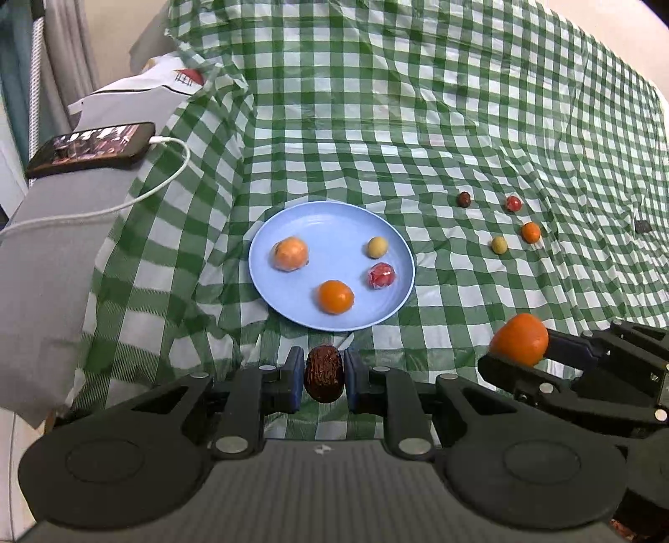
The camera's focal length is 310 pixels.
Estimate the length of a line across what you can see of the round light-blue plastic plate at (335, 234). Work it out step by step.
True span: about 20.1 cm
Opposite edges: (249, 249), (413, 284)
Span in pixels = sqrt((413 - 249)^2 + (284 - 249)^2) = 168 px
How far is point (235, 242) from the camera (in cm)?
39.6
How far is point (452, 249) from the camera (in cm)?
42.6
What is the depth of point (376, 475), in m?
0.05
